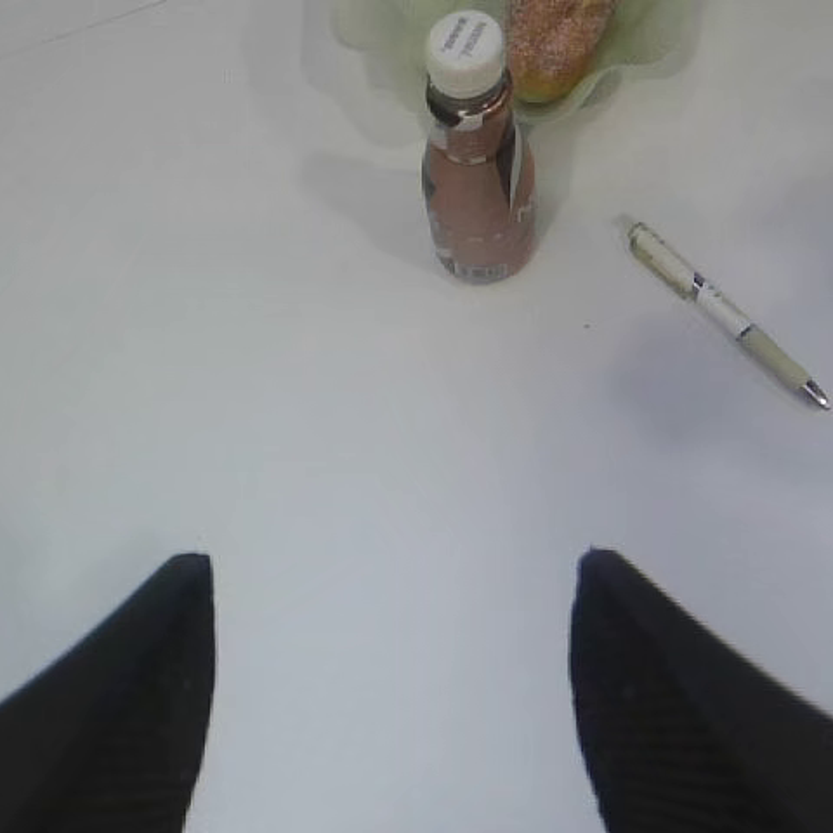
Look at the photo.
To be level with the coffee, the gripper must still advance 30.0 cm.
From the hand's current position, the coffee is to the right.
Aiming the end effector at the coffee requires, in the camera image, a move up.
